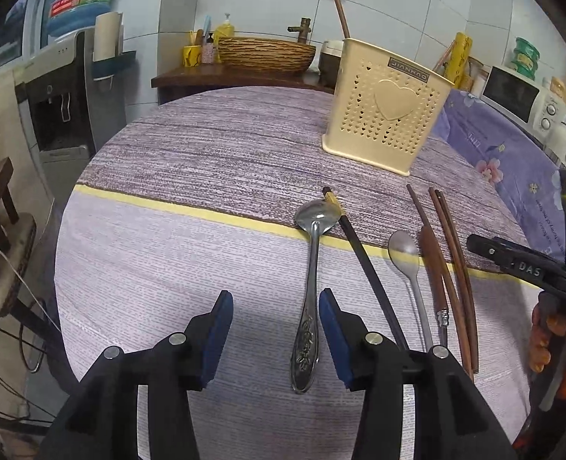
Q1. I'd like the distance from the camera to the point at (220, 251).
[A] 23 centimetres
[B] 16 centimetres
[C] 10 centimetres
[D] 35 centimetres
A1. B

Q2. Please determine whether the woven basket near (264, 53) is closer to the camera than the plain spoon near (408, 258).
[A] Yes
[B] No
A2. B

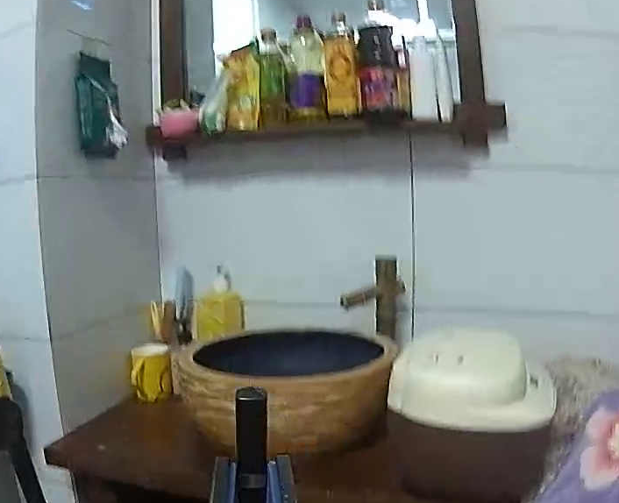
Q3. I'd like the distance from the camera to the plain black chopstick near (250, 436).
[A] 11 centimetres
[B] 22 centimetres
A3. A

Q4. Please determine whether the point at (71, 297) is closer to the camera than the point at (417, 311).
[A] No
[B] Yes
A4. B

